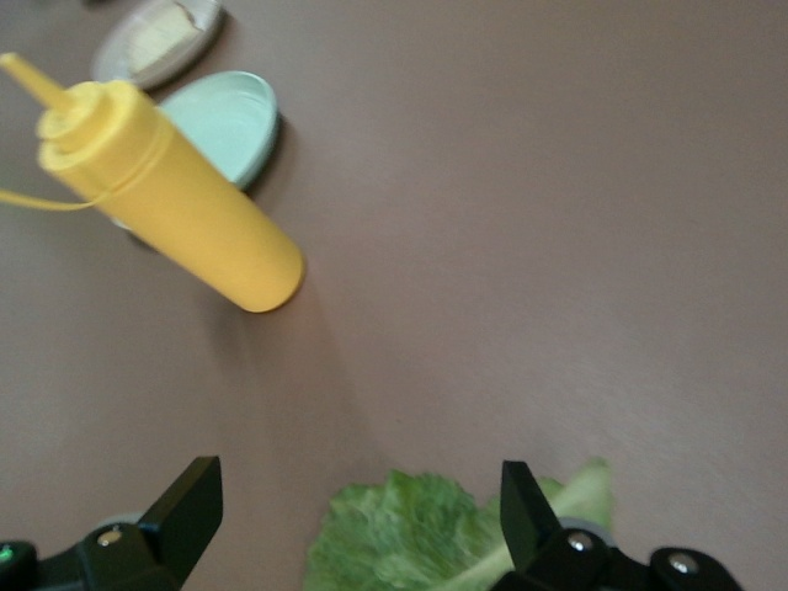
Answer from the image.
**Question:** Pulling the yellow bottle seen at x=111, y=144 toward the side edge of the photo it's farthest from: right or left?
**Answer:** Right

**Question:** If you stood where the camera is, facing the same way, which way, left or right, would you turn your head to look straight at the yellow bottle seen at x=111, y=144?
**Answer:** Left

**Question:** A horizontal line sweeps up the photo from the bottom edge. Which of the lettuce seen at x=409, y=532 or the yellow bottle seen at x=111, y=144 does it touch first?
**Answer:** The lettuce

